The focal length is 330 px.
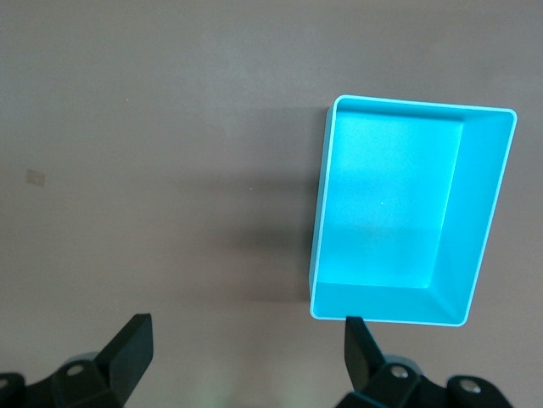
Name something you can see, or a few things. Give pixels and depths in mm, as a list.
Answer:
- bin (387, 205): 549 mm

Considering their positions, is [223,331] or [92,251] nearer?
[92,251]

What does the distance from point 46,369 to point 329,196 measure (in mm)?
622

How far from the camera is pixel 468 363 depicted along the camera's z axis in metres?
0.627

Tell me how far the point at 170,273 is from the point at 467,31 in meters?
0.611

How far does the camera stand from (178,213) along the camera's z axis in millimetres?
550

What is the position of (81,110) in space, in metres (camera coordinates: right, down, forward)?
(-0.300, -0.147, 0.508)

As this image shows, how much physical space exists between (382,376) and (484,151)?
472 millimetres

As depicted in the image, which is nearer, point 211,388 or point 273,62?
point 273,62

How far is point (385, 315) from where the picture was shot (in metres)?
0.497

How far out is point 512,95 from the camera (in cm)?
51.1

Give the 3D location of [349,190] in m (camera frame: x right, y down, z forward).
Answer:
(0.125, -0.024, 0.543)

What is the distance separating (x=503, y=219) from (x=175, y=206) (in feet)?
1.837

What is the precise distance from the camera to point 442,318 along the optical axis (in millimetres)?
501

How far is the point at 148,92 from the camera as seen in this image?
1.650 feet

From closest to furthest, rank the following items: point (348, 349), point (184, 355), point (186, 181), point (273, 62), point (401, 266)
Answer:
1. point (348, 349)
2. point (273, 62)
3. point (186, 181)
4. point (401, 266)
5. point (184, 355)

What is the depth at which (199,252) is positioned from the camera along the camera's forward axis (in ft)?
1.860

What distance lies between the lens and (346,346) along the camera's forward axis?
145 mm
